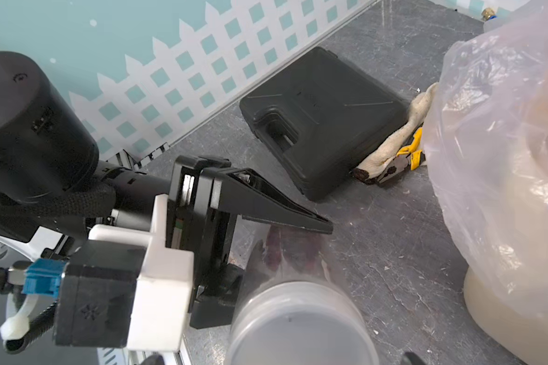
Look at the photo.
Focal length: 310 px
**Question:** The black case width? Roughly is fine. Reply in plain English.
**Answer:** From the image, the width of the black case is estimated at 191 mm.

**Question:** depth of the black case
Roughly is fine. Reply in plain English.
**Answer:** Measured from the camera, the black case is 488 mm away.

